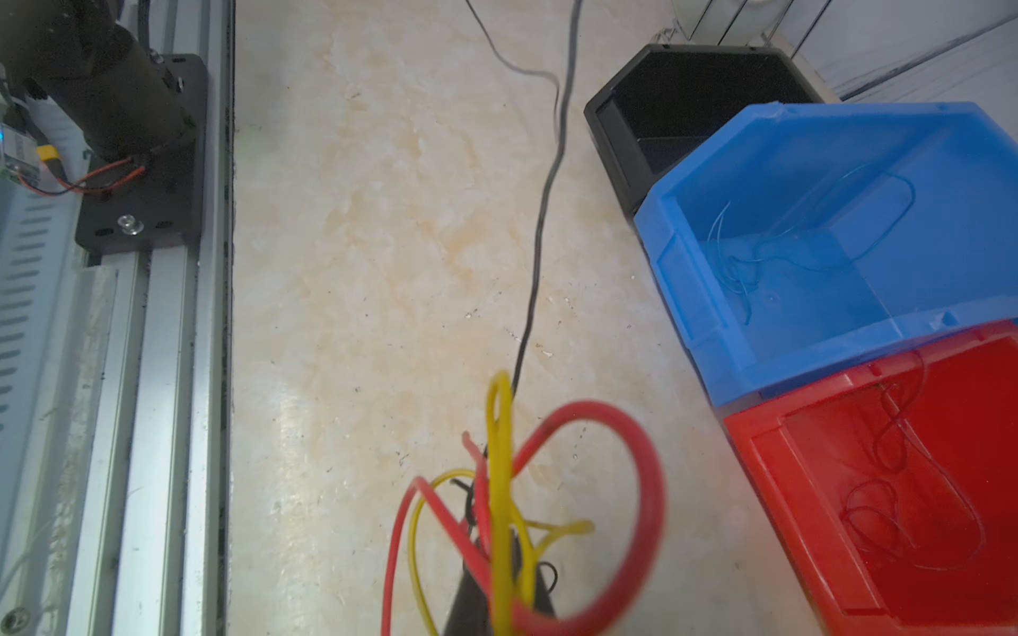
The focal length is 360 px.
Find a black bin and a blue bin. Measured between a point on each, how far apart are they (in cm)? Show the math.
Black bin: pixel (676, 94), depth ≈ 32.8 cm
Blue bin: pixel (828, 230), depth ≈ 33.3 cm
Gap across the image ≈ 18.5 cm
Depth gap = 33.3 − 32.8 = 0.5 cm
Distance = √(gap across the image² + depth gap²) = √(18.5² + 0.5²) = 18.5 cm
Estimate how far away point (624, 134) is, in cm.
29.9
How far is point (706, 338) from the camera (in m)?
0.233
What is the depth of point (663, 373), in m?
0.263
